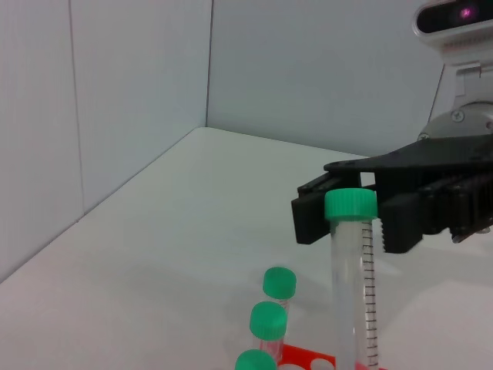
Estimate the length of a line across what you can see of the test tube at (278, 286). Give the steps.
Real size ≈ 2.1 cm
Edges: (263, 281), (294, 292)
Apparent size = √((294 − 263)² + (292 − 281)²) = 33 px
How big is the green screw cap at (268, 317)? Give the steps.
Real size ≈ 2.2 cm
Edges: (268, 301), (268, 340)
Apparent size = 340 − 301 = 39 px
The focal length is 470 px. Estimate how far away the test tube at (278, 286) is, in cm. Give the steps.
Depth = focal length × real size / apparent size = 470 × 2.1 / 33 = 29.9 cm
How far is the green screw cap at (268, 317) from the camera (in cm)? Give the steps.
Depth = focal length × real size / apparent size = 470 × 2.2 / 39 = 26.5 cm
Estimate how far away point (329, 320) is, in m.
0.44
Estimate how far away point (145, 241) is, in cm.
52.1
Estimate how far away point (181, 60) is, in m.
0.71
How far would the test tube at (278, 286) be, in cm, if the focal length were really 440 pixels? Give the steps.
Depth = focal length × real size / apparent size = 440 × 2.1 / 33 = 28.0 cm
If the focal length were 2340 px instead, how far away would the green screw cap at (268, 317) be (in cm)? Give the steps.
Depth = focal length × real size / apparent size = 2340 × 2.2 / 39 = 132.0 cm
